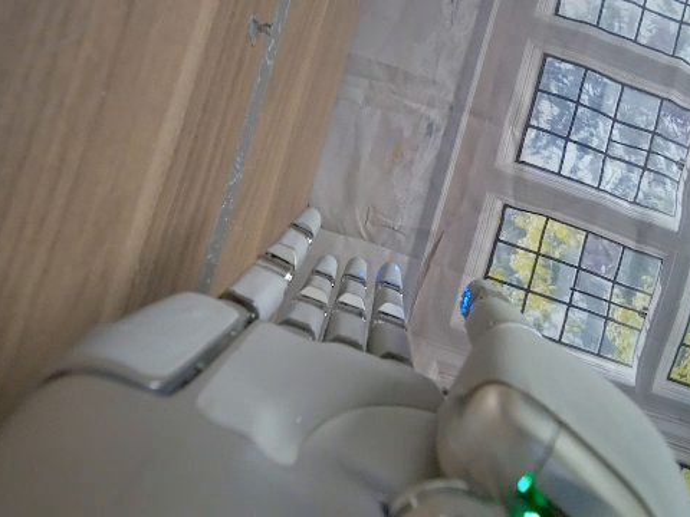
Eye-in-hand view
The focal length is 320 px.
Query: How much distance separates the camera from the surface at (145, 302)?
Result: 179 millimeters
Query: closest to cam between the surface at (135, 201) and the surface at (561, 22)?
Result: The surface at (135, 201)
Query: depth from camera for the surface at (308, 175)
Result: 457 millimeters
Query: At what distance from the camera does the surface at (538, 85) appear?
Result: 494 millimeters
Query: How far away from the viewer does the surface at (490, 174) sit?
Result: 487 millimeters
Query: So how far is the surface at (308, 175) from the surface at (135, 201)?
Result: 316 millimeters
Query: The surface at (473, 173) — depth?
Result: 490 millimeters
